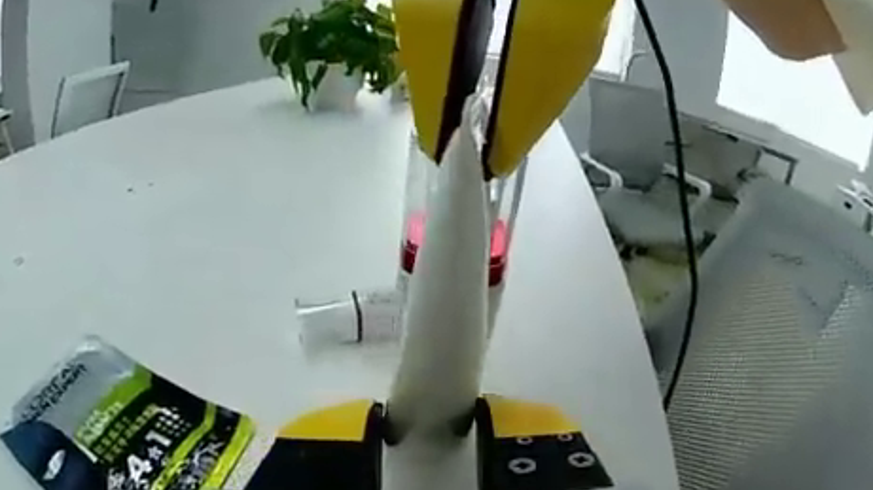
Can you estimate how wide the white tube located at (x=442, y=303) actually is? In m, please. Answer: Roughly 0.016 metres.
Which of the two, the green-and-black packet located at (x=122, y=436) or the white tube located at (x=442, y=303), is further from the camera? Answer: The green-and-black packet.
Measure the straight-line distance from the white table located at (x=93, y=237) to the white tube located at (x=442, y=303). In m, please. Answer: Roughly 0.436 metres.
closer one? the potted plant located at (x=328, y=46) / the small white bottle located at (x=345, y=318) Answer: The small white bottle.
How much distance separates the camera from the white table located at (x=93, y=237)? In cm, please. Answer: Roughly 32.5 centimetres.
